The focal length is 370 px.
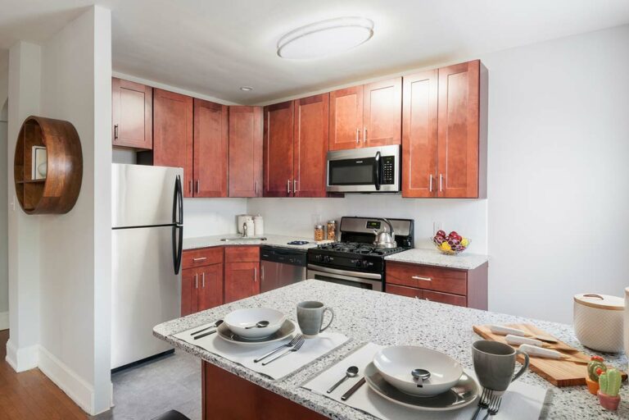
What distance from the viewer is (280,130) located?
4000 millimetres

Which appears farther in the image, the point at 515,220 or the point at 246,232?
the point at 246,232

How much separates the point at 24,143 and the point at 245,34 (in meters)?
1.77

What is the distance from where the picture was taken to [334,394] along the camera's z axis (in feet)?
2.84

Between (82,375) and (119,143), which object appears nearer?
(82,375)

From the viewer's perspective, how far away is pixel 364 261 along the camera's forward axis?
3.05 m

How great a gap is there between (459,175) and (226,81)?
7.93 ft

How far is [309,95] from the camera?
416 cm

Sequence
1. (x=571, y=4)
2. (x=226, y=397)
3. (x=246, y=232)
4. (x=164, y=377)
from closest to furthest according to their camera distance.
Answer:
1. (x=226, y=397)
2. (x=571, y=4)
3. (x=164, y=377)
4. (x=246, y=232)

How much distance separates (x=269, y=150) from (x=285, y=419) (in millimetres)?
3338

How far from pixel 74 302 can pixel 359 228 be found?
7.96 feet

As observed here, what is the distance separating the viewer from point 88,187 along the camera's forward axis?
93.4 inches

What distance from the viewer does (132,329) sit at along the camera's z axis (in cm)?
287

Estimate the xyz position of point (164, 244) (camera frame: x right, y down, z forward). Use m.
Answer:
(-1.22, 0.28, 3.04)

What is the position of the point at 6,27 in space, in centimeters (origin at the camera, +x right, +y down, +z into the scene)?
(-212, -125, 257)

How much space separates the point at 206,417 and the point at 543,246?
262 centimetres

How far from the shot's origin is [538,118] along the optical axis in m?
2.81

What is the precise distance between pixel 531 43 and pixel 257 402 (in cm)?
309

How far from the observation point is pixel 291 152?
391 centimetres

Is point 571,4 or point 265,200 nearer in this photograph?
point 571,4

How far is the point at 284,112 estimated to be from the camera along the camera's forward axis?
3.96 metres

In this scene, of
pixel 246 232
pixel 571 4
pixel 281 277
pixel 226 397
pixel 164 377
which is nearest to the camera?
pixel 226 397

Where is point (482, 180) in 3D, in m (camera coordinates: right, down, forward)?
(1.32, -0.23, 2.92)
